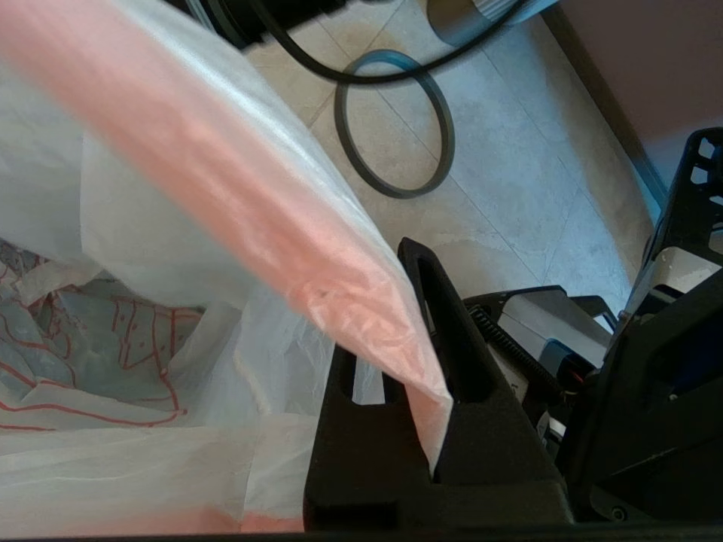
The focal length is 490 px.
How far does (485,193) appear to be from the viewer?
0.967 m

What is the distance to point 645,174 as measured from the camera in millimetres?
1319

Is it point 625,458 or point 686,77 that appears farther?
point 686,77

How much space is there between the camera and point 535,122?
1.088 metres

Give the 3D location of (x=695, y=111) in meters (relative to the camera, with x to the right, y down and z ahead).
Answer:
(0.800, -0.384, 1.183)

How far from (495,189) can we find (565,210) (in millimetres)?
229

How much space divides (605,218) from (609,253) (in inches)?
3.33

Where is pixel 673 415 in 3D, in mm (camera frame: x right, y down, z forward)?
(202, 94, 316)

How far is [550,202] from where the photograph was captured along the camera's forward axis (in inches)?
42.33

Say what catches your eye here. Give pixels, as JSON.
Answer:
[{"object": "film", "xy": [59, 361]}, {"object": "hem", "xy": [322, 249]}]

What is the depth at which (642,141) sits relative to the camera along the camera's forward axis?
1291 mm

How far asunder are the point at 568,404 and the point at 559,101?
2.626ft

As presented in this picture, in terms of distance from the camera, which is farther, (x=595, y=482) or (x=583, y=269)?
(x=583, y=269)

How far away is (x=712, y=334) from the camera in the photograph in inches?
13.36

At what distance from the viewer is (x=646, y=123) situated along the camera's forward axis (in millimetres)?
1260

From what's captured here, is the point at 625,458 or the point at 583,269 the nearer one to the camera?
the point at 625,458

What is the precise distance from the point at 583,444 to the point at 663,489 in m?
0.120

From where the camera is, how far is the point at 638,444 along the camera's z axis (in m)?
0.345
